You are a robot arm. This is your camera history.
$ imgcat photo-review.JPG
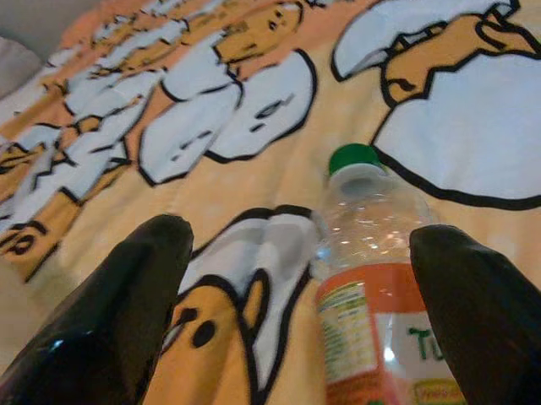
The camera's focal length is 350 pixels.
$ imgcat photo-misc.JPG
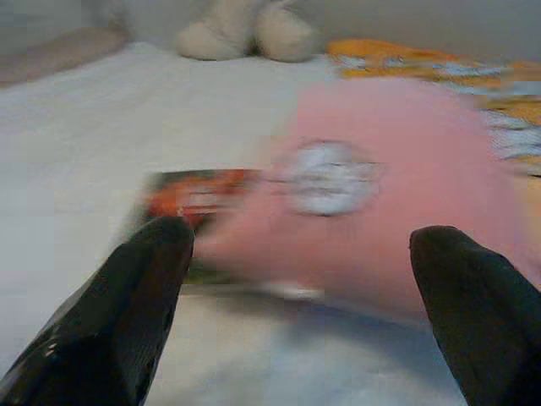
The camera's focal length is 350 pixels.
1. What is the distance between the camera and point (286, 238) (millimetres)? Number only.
238
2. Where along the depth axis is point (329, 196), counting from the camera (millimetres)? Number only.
243
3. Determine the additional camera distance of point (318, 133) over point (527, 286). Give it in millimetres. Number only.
224
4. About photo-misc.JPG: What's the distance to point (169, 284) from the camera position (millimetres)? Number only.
85
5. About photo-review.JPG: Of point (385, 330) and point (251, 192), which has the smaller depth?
point (385, 330)
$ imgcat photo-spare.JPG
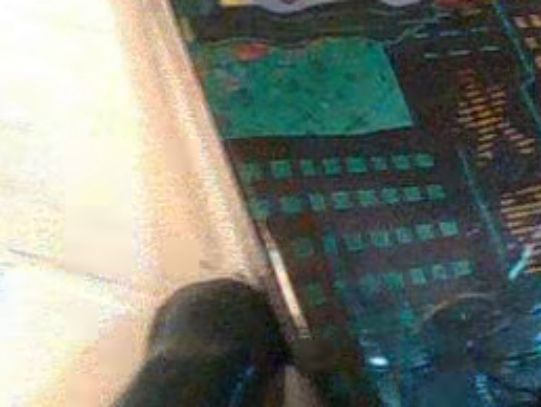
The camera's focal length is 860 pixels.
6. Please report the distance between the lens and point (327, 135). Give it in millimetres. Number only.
101
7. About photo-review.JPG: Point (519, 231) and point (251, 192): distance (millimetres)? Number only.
128
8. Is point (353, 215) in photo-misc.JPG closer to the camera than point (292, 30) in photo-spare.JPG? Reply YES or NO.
NO
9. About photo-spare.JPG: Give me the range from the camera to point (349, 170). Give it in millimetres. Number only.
100
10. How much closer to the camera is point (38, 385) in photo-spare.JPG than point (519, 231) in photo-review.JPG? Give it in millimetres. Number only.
31
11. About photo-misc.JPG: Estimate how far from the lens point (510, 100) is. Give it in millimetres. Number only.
805
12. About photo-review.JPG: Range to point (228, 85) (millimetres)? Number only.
318
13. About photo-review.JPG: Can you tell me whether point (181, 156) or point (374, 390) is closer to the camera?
point (374, 390)
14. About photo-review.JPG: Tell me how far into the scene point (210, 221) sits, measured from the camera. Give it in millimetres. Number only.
199
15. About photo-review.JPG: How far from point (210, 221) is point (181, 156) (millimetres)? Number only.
90
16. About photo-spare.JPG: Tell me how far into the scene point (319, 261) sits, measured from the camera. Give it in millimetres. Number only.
95
